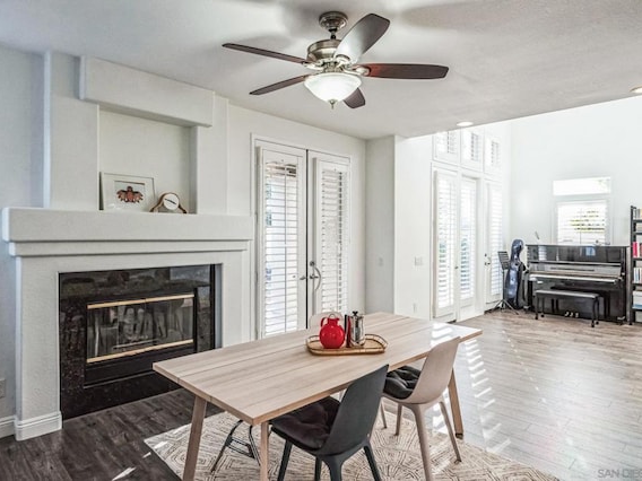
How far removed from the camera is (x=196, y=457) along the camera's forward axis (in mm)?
2062

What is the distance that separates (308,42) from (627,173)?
6.32 meters

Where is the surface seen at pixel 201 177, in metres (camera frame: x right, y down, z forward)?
(-1.06, -0.56, 3.62)

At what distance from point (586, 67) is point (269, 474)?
352 cm

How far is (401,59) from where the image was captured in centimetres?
287

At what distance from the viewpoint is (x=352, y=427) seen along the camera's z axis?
1.74 m

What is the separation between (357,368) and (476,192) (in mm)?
5675

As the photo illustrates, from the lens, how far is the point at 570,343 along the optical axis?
515cm

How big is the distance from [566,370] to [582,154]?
4.49 m

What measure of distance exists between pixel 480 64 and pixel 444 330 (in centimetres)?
194

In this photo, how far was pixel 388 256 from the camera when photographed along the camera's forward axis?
5.17 m

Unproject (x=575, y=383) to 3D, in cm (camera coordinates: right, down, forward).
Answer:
(236, 132, 375)

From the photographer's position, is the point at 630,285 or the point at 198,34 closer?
the point at 198,34

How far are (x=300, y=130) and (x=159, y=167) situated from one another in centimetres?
168

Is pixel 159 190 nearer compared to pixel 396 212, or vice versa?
pixel 159 190

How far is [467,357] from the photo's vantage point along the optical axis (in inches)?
178

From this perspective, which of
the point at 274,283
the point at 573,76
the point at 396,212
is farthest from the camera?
the point at 396,212

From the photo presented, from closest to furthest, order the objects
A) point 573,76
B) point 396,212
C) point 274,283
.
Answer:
point 573,76
point 274,283
point 396,212

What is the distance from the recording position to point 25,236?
2.59 meters

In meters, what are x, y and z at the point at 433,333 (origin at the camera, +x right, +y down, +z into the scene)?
(0.75, 0.62, 2.70)

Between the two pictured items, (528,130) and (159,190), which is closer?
(159,190)

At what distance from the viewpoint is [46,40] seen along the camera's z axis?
8.66ft

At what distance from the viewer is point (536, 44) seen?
264 cm
